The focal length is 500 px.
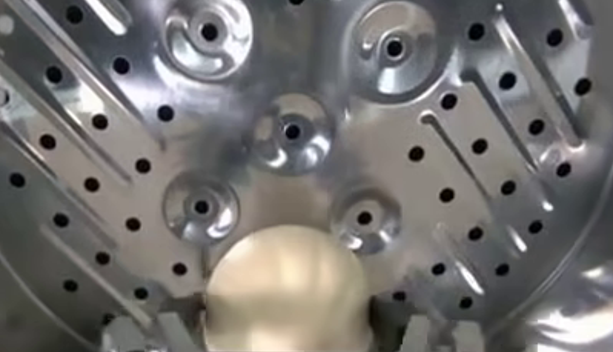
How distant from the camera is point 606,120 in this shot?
0.252m

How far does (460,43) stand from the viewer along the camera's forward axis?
21.3 cm

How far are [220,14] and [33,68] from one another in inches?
3.08

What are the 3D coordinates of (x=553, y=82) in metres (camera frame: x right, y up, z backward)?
(0.109, 0.041, -0.233)

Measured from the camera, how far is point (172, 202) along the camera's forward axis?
0.790 ft

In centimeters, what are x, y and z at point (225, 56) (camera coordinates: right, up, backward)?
(-3.3, 4.8, -20.2)

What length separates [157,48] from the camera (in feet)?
0.651

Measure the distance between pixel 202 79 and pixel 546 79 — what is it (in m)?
0.148

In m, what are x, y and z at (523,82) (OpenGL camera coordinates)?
(0.100, 0.044, -0.245)

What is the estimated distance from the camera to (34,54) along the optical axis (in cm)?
19.1

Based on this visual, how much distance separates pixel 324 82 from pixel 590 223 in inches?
5.82

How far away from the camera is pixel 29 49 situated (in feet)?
0.625

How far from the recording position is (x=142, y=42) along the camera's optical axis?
7.76 inches

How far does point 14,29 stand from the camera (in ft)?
0.613

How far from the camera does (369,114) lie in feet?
0.806
